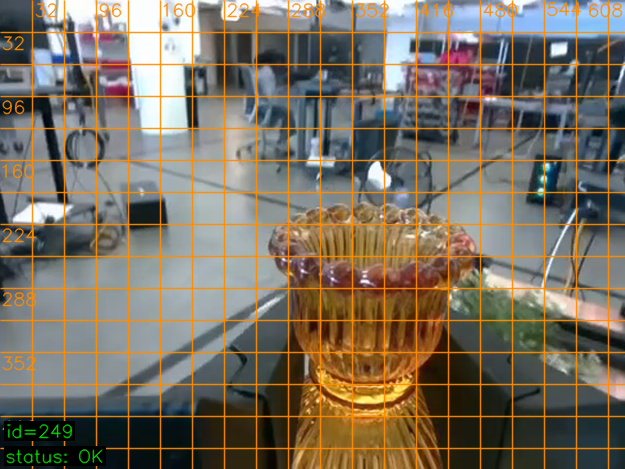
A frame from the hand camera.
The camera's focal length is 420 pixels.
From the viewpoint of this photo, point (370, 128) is 4.2 metres away.
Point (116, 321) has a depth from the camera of 2.0 metres.
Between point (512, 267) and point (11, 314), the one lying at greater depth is point (512, 267).
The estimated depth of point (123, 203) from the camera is 3.0 metres.
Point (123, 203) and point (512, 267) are 2.7 metres apart.
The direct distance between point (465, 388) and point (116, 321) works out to 2.2 metres.
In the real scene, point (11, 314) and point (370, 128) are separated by 3.3 metres, point to point.
